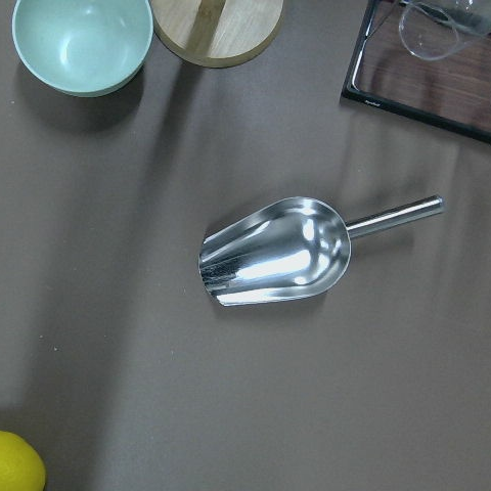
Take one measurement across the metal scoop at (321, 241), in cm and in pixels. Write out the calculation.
True size ≈ 8.9 cm
Edges: (316, 199), (327, 291)
Size in pixels = √((327 − 316)² + (291 − 199)²) = 93 px
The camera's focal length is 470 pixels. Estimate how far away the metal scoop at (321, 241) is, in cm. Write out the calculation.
Distance = focal length × true size / size in pixels = 470 × 8.9 / 93 = 45.0 cm
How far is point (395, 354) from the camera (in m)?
0.49
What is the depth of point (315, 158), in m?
0.50
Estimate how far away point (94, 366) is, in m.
0.48
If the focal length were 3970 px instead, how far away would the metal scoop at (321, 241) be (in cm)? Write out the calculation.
Distance = focal length × true size / size in pixels = 3970 × 8.9 / 93 = 379.9 cm
